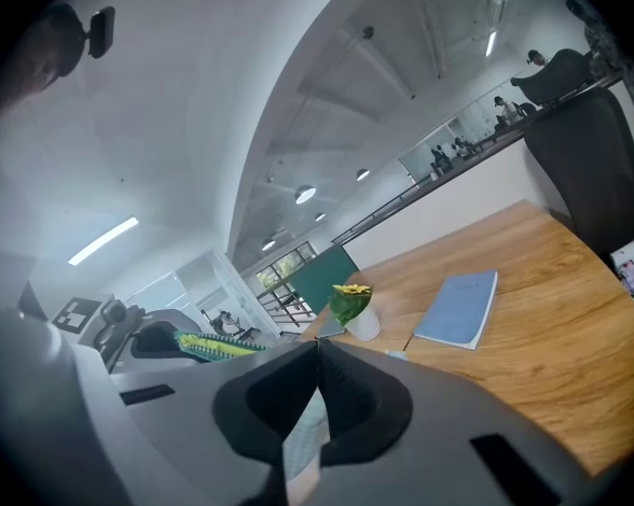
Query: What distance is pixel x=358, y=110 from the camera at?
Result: 136.9 in
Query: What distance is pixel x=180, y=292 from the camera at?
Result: 97.7 in
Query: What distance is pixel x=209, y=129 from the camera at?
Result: 61.6 in
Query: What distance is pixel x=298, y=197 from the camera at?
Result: 133.1 in
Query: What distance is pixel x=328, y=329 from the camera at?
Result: 23.4 in
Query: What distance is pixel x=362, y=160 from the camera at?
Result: 202.2 in
